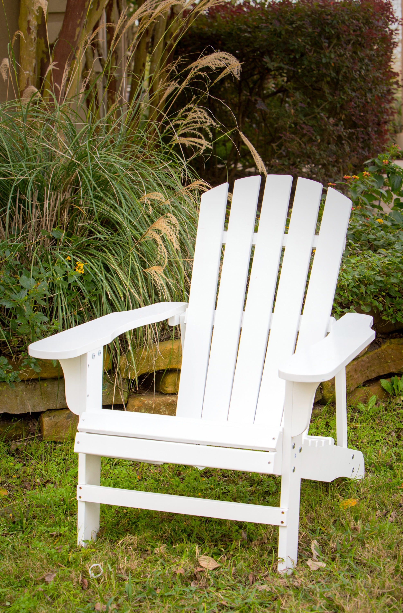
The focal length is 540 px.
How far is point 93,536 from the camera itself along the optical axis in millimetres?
1648

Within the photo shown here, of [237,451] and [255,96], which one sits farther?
[255,96]

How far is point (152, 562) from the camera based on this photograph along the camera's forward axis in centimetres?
157

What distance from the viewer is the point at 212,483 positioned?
2014mm

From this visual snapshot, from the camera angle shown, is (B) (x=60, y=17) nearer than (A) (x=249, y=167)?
Yes

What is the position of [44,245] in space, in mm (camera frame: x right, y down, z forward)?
(-690, -268, 2371)

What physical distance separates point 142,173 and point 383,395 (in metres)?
1.63

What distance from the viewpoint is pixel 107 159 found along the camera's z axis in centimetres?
244

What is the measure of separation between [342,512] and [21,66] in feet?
9.26

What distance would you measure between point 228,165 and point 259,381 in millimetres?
4032

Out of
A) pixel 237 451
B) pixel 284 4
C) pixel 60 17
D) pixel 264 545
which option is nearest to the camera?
pixel 237 451

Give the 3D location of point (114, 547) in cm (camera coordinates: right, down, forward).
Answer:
(-26, 73, 162)

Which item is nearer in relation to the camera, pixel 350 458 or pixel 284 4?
pixel 350 458

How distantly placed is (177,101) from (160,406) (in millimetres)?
3994

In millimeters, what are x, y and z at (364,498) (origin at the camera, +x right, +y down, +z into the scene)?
(571, 671, 1881)

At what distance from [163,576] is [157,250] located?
137 cm

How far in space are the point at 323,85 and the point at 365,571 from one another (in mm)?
4649

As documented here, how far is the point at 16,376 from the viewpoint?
213cm

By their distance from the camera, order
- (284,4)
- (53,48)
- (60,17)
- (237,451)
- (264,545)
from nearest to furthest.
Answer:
(237,451), (264,545), (53,48), (60,17), (284,4)

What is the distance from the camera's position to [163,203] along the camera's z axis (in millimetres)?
2336

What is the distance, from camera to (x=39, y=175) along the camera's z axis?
2328mm

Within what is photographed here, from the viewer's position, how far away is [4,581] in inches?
57.2

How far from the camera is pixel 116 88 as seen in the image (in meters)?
4.19
